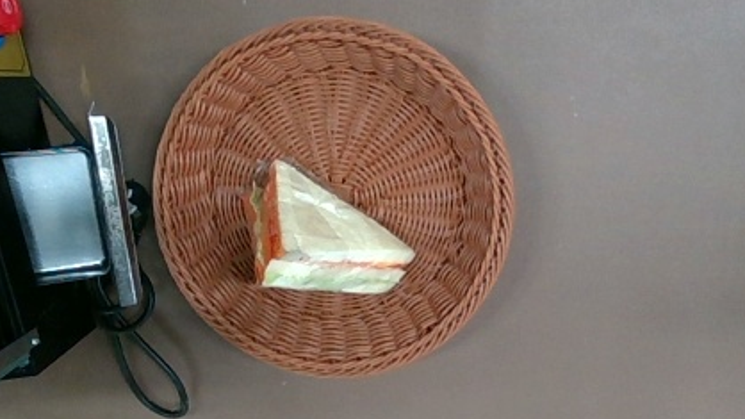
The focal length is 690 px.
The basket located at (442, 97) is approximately 28.8 cm in width.
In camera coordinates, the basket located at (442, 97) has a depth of 54.4 cm.
